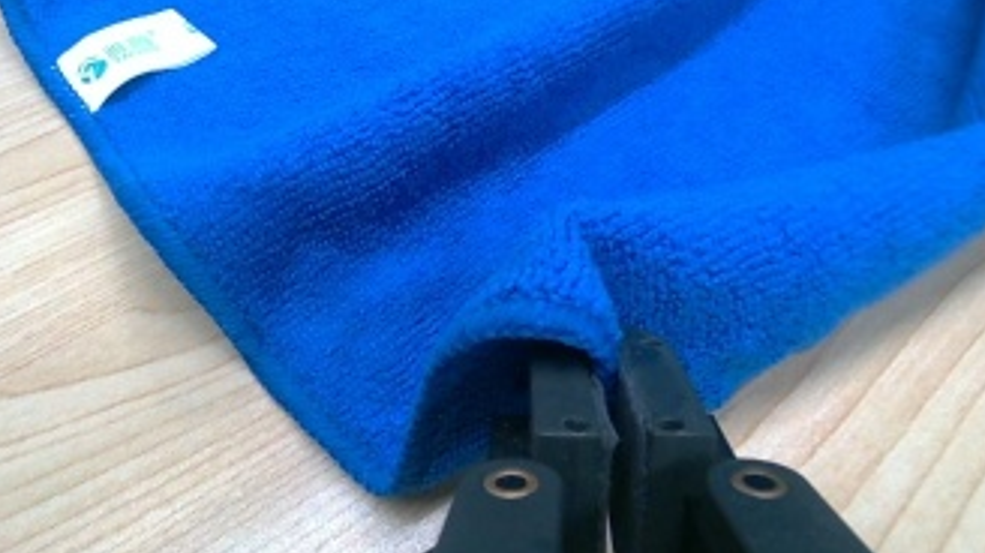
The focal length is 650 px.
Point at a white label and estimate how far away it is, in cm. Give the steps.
Location: (151, 43)
Endpoints: (70, 84), (188, 25)
Size in the image = √((188 - 70)² + (84 - 25)²) = 132 px
Real size ≈ 3.3 cm
Distance from the camera = focal length · real size / size in the image = 650 · 3.3 / 132 = 16.2 cm
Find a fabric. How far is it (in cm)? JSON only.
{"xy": [457, 172], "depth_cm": 14.5}
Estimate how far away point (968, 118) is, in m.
0.187
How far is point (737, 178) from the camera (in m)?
0.165
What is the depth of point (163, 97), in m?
0.158
